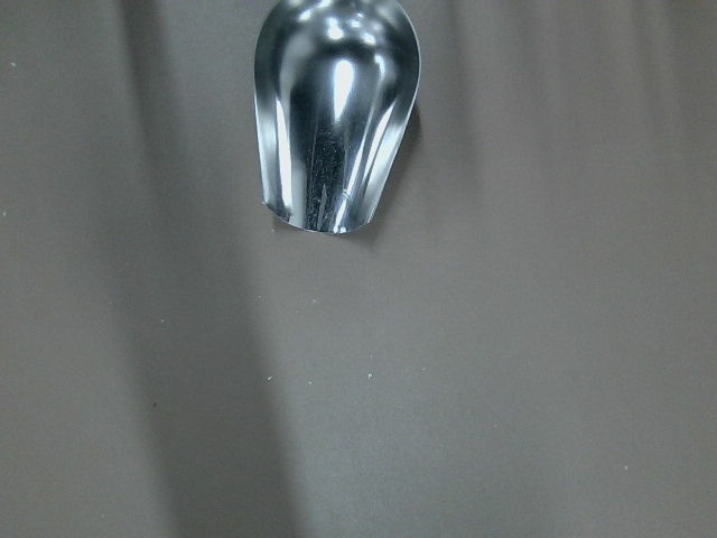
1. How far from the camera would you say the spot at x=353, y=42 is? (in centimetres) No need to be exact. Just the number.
30
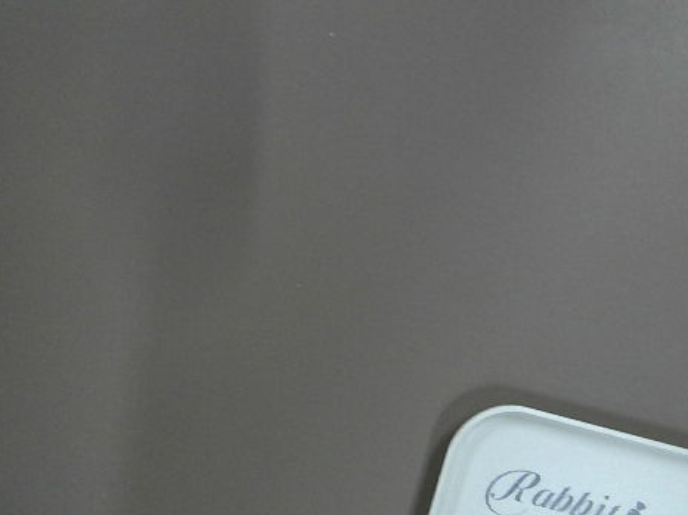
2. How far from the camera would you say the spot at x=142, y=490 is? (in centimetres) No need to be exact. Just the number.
37
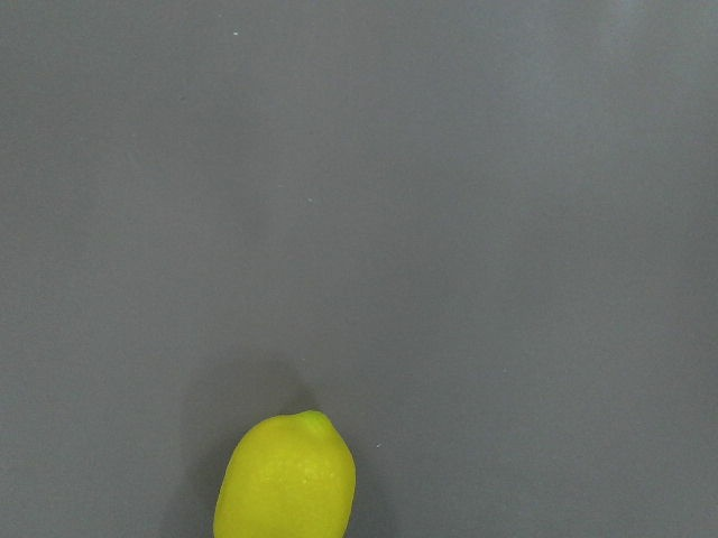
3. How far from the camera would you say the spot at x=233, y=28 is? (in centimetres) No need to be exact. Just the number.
27
